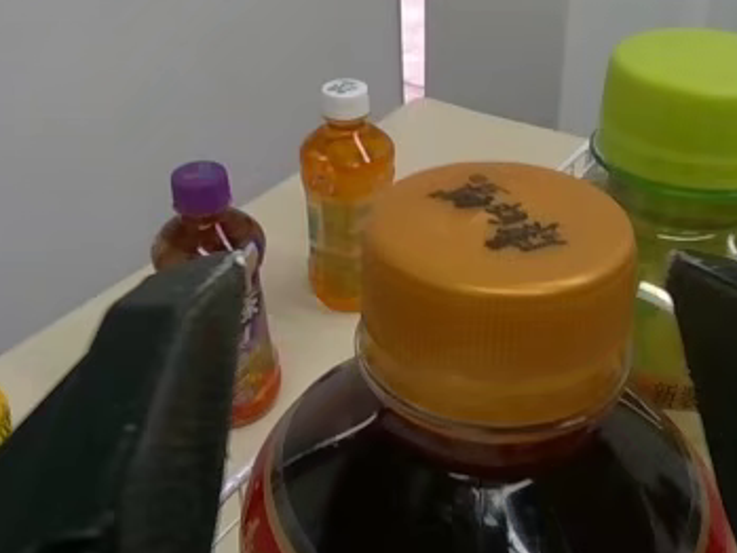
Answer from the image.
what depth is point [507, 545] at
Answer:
3.2in
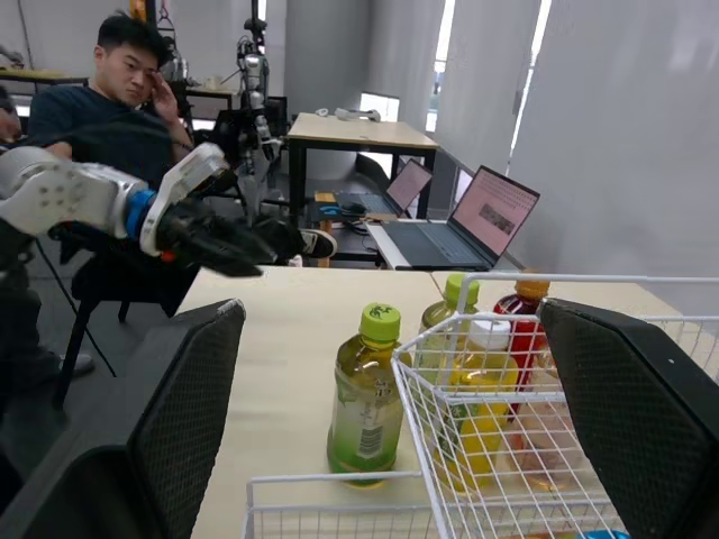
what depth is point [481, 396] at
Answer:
10.2in
